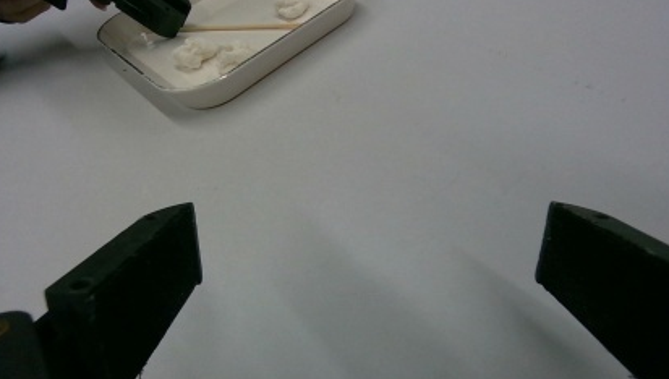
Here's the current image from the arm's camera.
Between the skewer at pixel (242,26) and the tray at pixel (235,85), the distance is 82 millimeters.
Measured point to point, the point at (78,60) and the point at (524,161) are 312 millimeters apart.
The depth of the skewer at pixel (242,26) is 249 millimeters.
